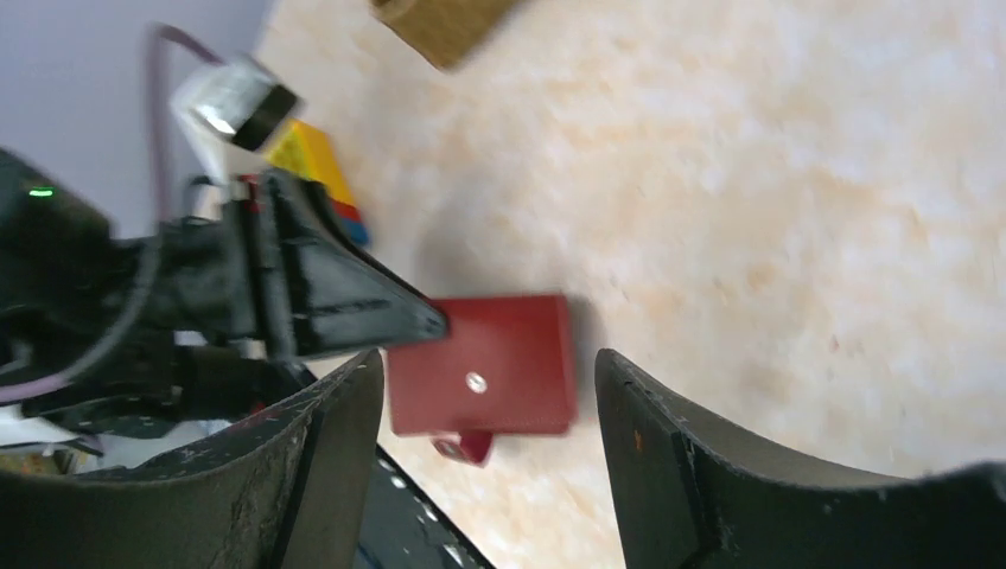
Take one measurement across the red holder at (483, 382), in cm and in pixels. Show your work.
Actual size ~ 8.8 cm
Edge pixels: (478, 299), (484, 460)
Size in pixels = sqrt((484 - 478)**2 + (460 - 299)**2) = 161 px
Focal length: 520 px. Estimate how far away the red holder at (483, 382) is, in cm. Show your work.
Depth = focal length * actual size / size in pixels = 520 * 8.8 / 161 = 28.4 cm
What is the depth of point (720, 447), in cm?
7.9
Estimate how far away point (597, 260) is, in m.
0.286
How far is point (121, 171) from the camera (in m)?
0.575
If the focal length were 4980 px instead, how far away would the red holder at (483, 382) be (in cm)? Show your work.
Depth = focal length * actual size / size in pixels = 4980 * 8.8 / 161 = 272.2 cm
